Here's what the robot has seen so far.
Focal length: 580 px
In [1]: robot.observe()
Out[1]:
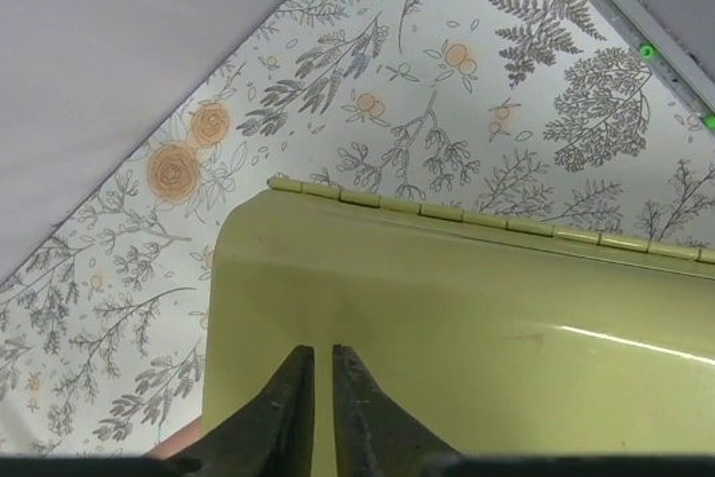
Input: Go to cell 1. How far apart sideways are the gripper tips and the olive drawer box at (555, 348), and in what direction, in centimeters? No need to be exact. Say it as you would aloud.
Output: right by six centimetres
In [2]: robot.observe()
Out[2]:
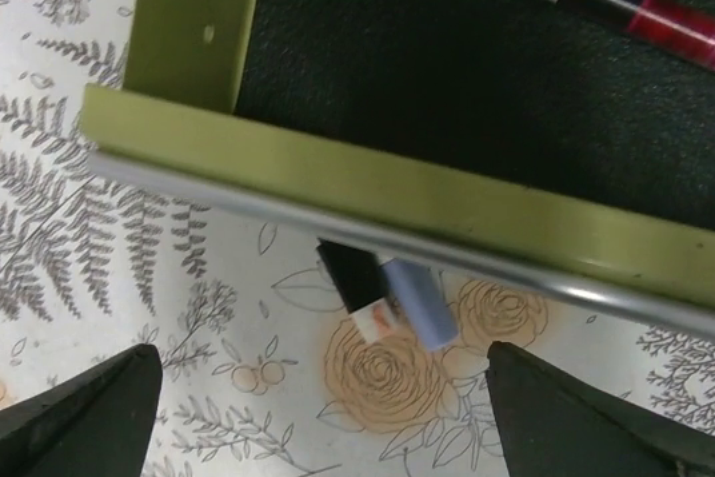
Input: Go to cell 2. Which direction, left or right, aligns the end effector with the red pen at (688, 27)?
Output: right
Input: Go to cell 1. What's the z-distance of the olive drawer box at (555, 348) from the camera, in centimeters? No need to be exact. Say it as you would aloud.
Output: fourteen centimetres
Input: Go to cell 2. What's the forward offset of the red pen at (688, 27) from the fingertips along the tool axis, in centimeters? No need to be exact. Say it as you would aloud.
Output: five centimetres
